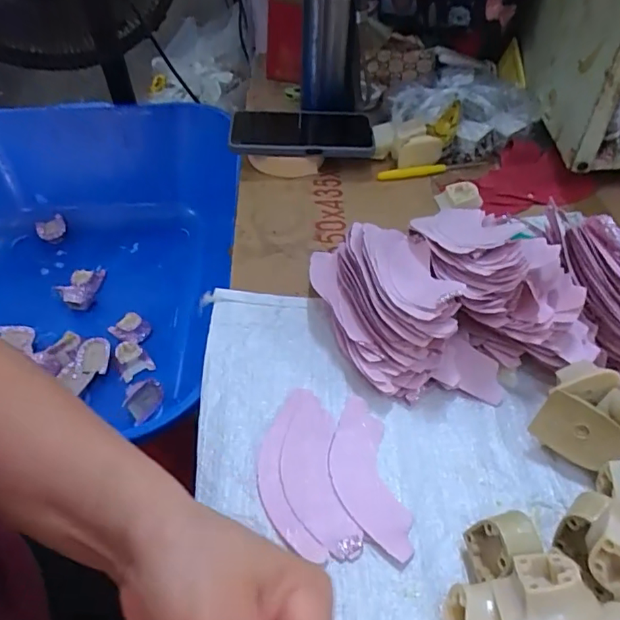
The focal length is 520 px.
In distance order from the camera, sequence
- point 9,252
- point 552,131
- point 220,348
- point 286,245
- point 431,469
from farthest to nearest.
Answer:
point 9,252, point 552,131, point 286,245, point 220,348, point 431,469

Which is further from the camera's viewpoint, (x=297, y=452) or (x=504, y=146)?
(x=504, y=146)

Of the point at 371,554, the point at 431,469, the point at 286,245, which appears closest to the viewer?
the point at 371,554

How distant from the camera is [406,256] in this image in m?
0.427

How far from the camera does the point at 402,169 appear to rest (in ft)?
1.917

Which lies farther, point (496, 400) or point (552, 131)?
point (552, 131)

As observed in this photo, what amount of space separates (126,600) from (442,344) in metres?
0.270

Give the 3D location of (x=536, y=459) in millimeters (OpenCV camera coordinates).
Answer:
(165, 109, 376)

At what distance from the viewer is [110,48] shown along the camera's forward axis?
31.46 inches

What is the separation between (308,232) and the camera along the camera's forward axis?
1.730 feet

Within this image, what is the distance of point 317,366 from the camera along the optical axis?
43.3 cm

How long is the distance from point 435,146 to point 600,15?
7.40 inches

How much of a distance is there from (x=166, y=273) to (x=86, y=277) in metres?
0.125

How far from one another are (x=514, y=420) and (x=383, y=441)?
102 millimetres

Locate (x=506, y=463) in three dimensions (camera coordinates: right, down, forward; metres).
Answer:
(0.141, 0.110, 0.370)

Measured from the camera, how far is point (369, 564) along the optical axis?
0.328 m

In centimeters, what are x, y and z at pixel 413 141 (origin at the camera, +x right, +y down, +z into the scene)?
(11.6, -18.9, 57.9)

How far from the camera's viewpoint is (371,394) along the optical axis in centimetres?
41.2

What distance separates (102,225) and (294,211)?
0.485 metres

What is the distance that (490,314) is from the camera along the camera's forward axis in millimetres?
377

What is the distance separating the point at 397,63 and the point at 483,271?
0.400 meters

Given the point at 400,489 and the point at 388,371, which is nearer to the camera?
the point at 400,489

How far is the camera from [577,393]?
0.359 m
